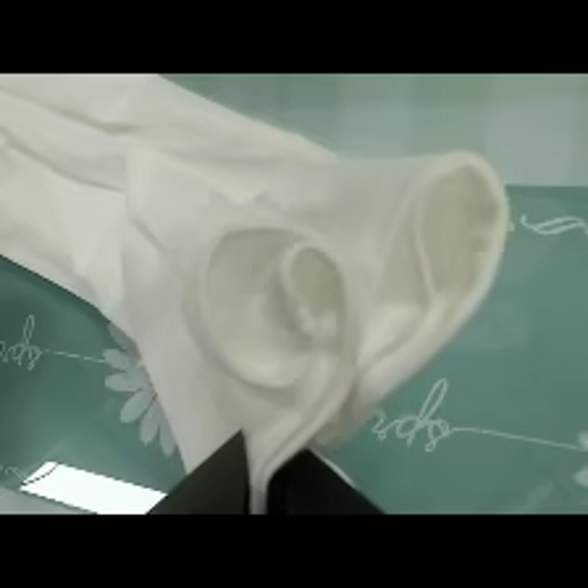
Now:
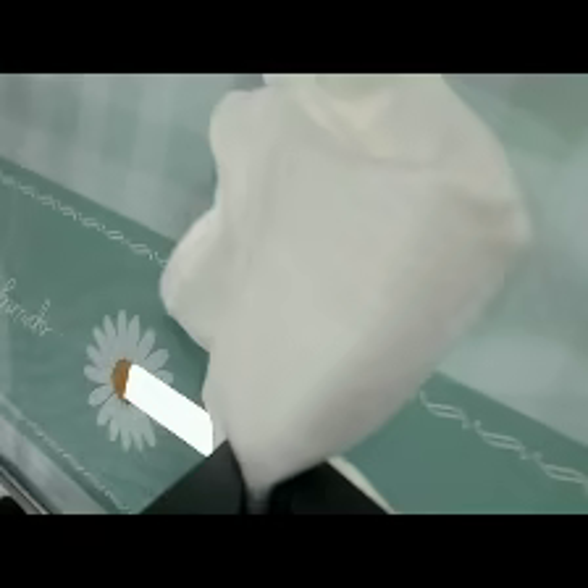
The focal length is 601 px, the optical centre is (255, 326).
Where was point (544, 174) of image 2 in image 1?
out of view
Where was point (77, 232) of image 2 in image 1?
out of view
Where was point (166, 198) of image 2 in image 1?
out of view
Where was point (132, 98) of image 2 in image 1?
out of view
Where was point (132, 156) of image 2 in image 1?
out of view
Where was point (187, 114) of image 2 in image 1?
out of view
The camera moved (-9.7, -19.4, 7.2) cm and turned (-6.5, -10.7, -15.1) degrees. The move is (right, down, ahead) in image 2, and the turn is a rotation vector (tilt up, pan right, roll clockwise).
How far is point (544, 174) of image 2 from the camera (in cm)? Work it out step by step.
Match in image 1: out of view, so can't triangulate
Estimated depth: about 30.0 cm
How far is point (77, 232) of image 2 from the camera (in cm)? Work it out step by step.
Match in image 1: out of view, so can't triangulate
Estimated depth: about 54.4 cm
